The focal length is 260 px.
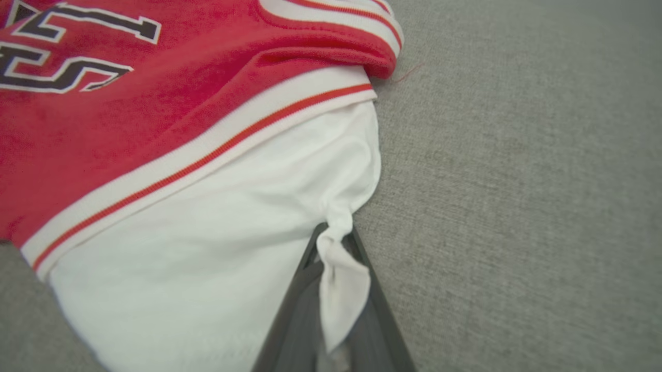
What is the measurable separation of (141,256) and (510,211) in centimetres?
13.5

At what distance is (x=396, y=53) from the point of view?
12.6 centimetres

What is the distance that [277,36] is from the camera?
108 mm

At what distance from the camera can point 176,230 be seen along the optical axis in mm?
89

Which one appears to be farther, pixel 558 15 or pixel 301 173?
pixel 558 15

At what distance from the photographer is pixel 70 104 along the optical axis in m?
0.115

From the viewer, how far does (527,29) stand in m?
0.164

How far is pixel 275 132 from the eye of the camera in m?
0.103

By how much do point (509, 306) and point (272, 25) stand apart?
0.530 ft

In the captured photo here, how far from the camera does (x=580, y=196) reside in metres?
0.098

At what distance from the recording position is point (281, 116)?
0.104m

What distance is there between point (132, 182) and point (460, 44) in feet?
0.621

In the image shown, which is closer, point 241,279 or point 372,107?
point 241,279

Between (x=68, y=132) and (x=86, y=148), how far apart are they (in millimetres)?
15

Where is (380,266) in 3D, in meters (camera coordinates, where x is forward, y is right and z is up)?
(0.089, 0.018, -0.021)

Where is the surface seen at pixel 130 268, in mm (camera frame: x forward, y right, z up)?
(85, -68, -21)

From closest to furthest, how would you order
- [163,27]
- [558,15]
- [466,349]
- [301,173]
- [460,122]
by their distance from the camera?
[466,349] < [301,173] < [460,122] < [163,27] < [558,15]

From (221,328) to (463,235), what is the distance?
0.289 feet

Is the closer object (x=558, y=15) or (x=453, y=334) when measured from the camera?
(x=453, y=334)

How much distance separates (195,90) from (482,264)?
133 mm

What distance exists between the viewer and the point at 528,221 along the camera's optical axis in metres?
0.094

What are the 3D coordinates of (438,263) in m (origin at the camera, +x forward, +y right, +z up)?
(0.089, 0.038, -0.020)

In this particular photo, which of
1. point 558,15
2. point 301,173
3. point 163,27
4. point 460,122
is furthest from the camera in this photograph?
point 558,15
